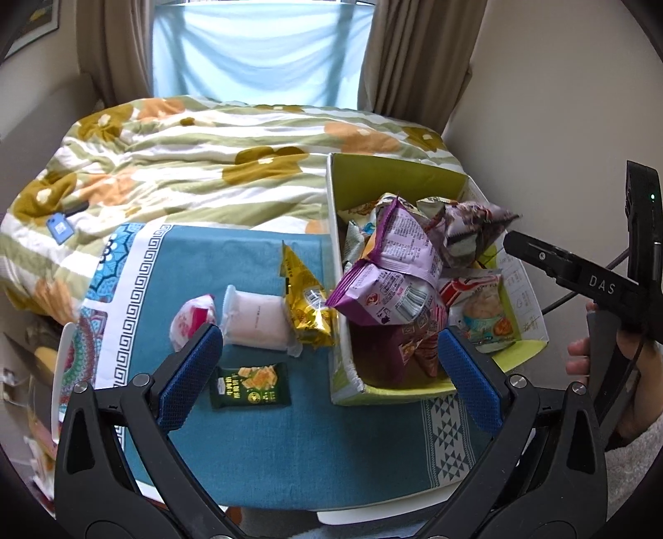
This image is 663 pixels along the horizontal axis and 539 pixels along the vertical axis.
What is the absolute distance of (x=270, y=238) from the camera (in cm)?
42.3

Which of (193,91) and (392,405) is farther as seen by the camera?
(193,91)

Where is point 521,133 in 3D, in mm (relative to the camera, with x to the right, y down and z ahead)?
(767, -491, 728)

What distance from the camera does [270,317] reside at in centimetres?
30.3

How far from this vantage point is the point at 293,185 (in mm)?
748

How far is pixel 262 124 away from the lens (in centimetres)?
95.0

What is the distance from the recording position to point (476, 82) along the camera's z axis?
0.96 metres

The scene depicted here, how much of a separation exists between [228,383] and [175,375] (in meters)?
0.24

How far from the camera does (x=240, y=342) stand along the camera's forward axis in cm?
29.2

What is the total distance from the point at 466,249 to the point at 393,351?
0.16 m

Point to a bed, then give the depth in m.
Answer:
(185, 165), 0.783 m

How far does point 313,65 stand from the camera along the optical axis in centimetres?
107.4

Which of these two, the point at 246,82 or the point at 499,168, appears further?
the point at 246,82

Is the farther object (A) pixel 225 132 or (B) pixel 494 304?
(A) pixel 225 132

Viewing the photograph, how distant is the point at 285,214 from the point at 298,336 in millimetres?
467

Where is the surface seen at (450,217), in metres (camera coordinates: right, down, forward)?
(0.136, -0.043, 0.266)

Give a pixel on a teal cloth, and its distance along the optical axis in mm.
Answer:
[289,447], 236 mm

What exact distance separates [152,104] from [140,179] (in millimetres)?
542

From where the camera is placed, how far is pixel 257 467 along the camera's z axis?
211mm
